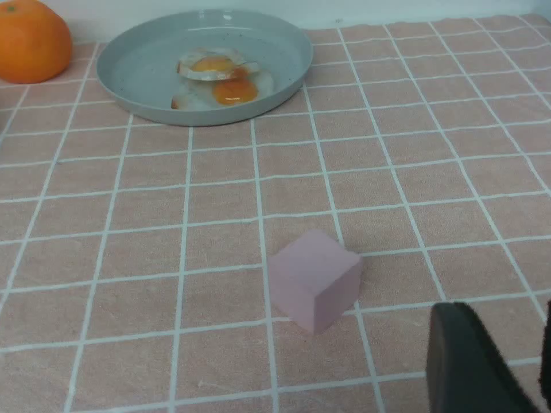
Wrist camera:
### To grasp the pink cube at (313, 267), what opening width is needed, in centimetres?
It's about 4.8 cm across.

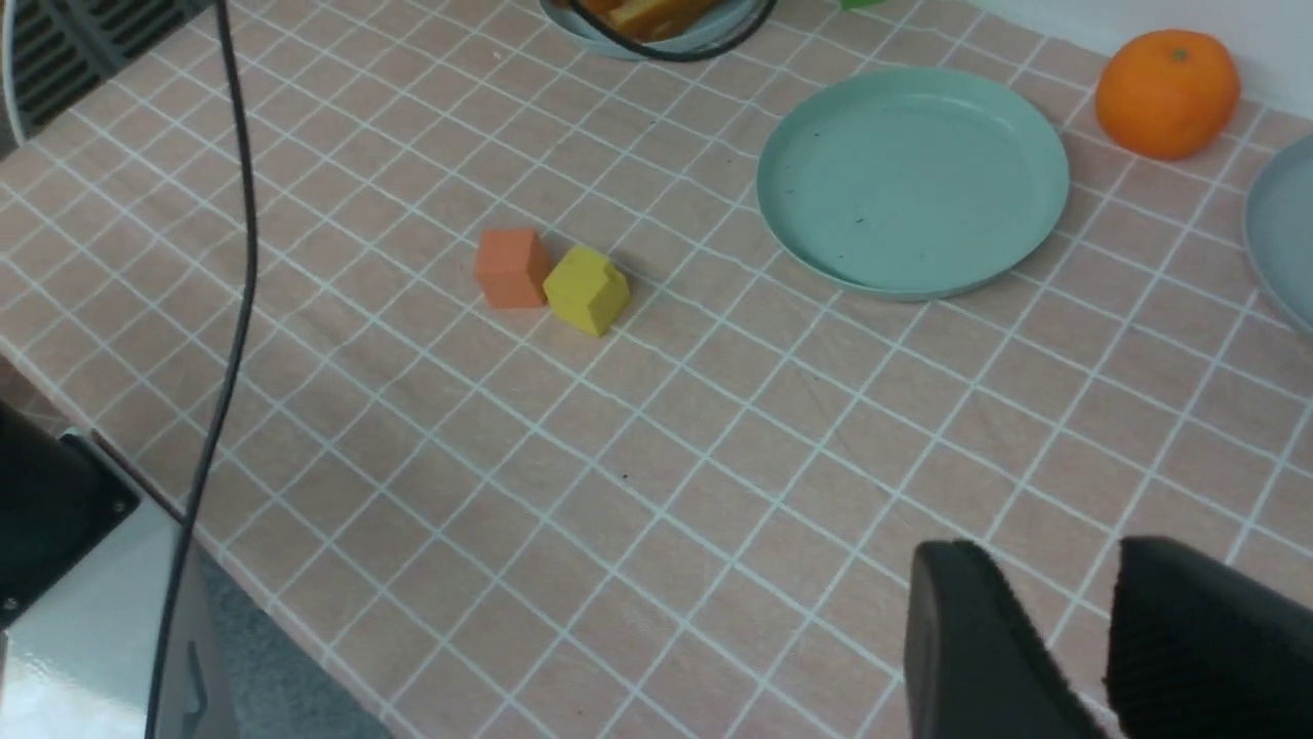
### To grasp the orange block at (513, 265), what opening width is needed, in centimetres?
It's about 4.5 cm across.

